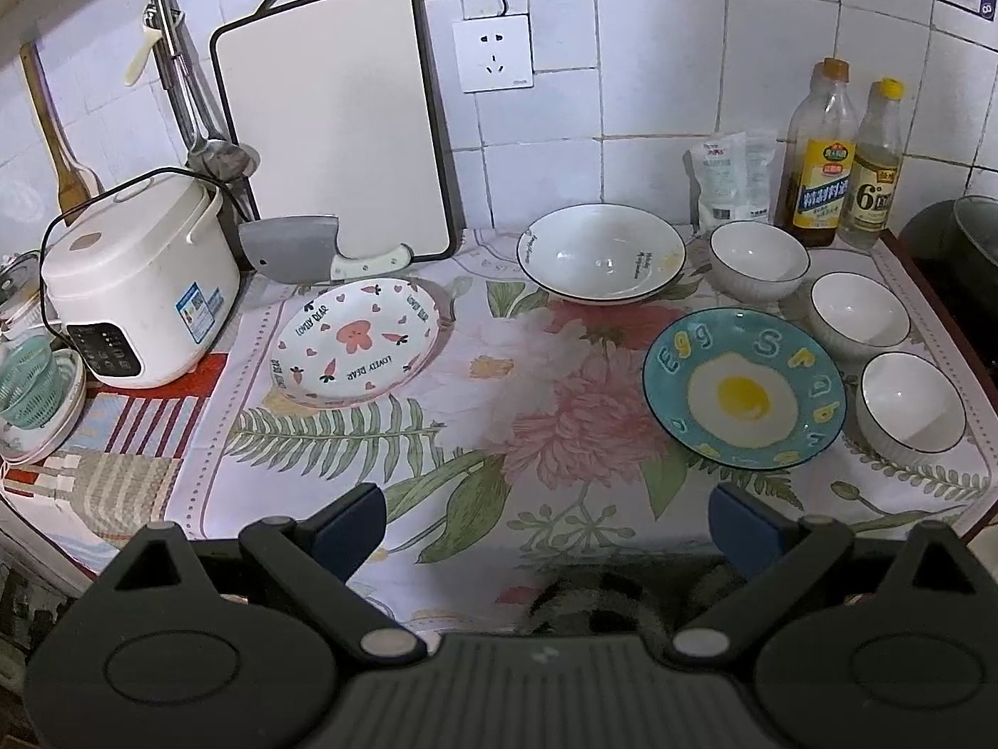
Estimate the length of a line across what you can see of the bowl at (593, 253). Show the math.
Real size ≈ 20.3 cm
Edge pixels: (517, 251), (684, 258)
Size in the image = √((684 − 517)² + (258 − 251)²) = 167 px
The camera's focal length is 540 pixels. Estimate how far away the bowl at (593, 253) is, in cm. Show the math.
Distance from the camera = focal length × real size ÷ size in the image = 540 × 20.3 ÷ 167 = 65.6 cm
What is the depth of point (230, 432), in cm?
51.9
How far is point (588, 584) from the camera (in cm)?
41.4
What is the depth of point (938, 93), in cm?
52.6
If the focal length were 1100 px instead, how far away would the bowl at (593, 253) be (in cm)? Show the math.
Distance from the camera = focal length × real size ÷ size in the image = 1100 × 20.3 ÷ 167 = 133.7 cm
